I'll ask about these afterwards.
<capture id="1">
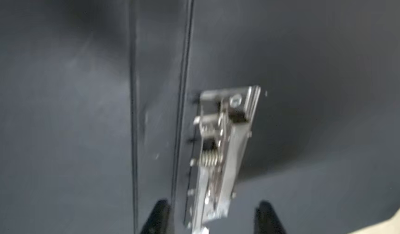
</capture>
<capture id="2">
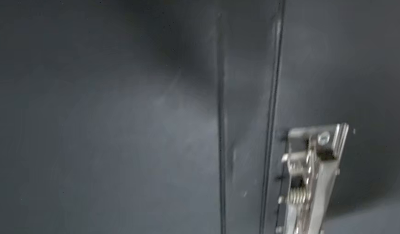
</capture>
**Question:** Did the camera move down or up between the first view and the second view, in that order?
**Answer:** up

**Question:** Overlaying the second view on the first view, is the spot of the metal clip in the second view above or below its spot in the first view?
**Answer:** below

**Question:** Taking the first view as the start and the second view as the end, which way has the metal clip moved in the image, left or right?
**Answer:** right

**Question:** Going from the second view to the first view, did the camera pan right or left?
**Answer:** right

